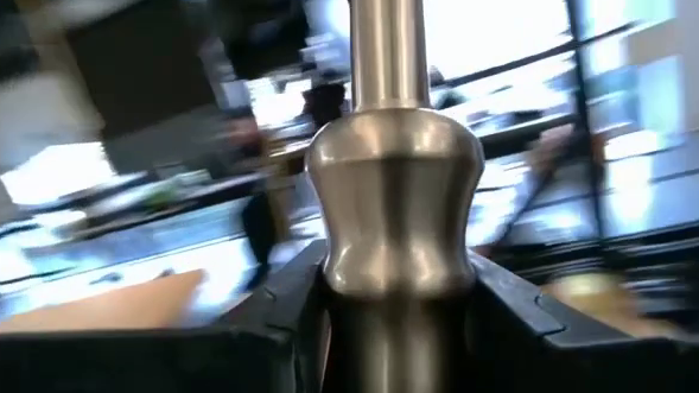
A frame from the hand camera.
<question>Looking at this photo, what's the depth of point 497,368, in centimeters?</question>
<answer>7.7 cm.</answer>
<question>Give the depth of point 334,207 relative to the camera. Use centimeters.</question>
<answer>8.0 cm.</answer>
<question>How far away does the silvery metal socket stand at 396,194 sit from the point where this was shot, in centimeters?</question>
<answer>7.4 cm.</answer>
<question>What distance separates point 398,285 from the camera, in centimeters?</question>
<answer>7.5 cm.</answer>
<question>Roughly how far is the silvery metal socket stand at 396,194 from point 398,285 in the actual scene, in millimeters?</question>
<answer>18 mm.</answer>
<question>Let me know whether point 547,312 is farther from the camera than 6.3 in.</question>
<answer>No.</answer>
